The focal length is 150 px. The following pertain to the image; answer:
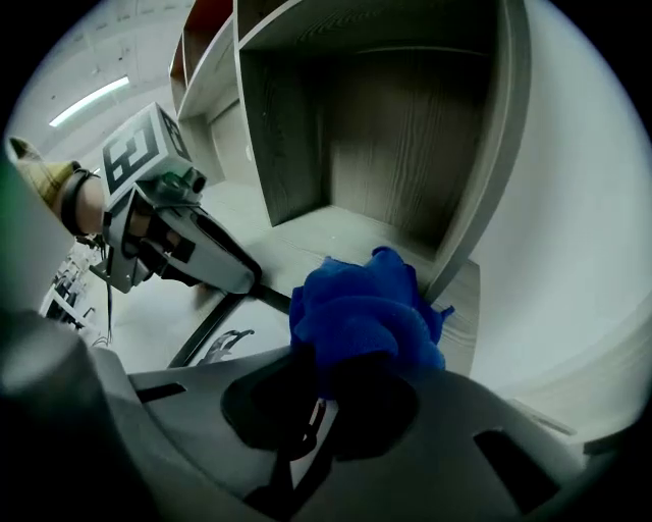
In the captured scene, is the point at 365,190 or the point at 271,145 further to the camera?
the point at 365,190

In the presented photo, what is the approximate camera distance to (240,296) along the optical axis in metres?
0.149

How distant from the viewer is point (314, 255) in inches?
7.76

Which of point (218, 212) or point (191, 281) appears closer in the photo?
point (191, 281)

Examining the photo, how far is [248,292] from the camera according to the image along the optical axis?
13.8cm

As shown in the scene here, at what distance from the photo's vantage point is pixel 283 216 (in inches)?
10.22

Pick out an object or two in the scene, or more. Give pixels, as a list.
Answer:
- blue cloth (362,306)

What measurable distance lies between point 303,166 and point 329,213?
0.314ft

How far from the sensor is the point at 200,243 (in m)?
0.097

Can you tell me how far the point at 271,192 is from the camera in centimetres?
21.9

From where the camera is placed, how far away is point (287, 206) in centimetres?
25.6

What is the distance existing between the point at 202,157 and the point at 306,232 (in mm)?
698

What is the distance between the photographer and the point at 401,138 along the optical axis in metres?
0.161

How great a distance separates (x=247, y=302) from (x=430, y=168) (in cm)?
27.4

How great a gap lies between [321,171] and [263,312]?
0.269m

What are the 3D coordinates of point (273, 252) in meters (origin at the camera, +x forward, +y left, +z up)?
(0.204, 0.073, 0.015)

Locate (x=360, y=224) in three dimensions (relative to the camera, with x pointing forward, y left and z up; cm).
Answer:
(24.9, -5.5, 6.4)

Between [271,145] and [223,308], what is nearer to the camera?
[223,308]
